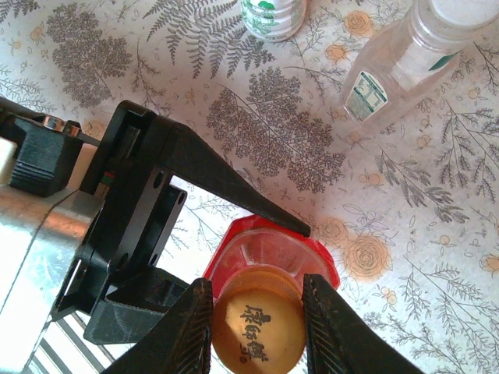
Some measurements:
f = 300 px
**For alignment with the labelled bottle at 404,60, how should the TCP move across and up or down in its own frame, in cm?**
right by 10; up by 6

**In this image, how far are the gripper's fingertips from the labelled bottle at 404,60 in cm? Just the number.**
18

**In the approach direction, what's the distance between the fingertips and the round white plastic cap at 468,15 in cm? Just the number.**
10

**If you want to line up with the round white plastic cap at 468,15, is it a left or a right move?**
right

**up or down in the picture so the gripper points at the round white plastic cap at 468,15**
up

